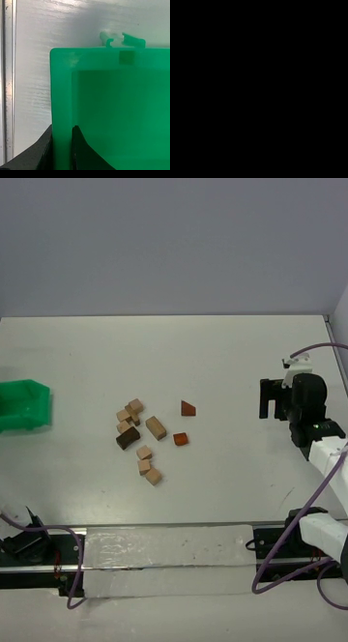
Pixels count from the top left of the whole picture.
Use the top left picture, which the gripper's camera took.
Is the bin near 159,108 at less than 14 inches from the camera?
yes

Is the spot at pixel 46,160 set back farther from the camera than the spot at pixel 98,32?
no

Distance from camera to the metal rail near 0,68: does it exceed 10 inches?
no

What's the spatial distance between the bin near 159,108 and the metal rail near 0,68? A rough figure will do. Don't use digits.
six inches

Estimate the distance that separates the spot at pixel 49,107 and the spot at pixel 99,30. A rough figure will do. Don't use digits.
three inches

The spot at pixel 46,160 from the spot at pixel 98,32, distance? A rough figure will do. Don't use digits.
five inches

